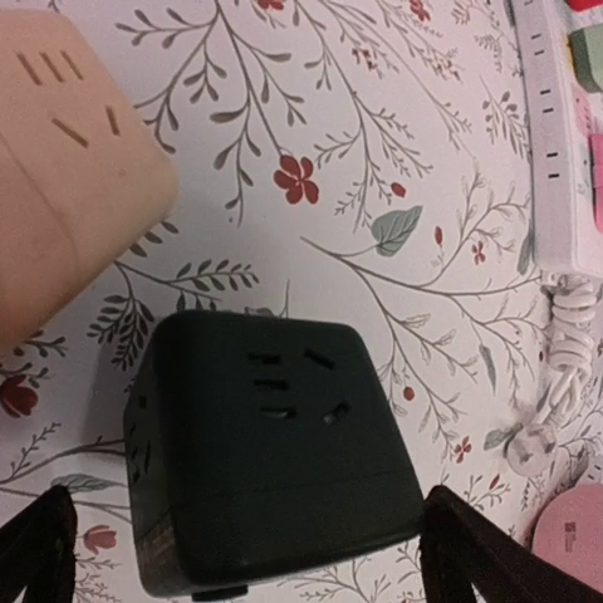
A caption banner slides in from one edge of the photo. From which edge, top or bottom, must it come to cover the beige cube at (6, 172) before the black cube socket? top
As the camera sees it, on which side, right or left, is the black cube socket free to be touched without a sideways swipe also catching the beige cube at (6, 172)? right
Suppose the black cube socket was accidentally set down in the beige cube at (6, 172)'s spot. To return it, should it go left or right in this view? right
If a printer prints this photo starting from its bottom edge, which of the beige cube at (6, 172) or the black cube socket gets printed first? the black cube socket
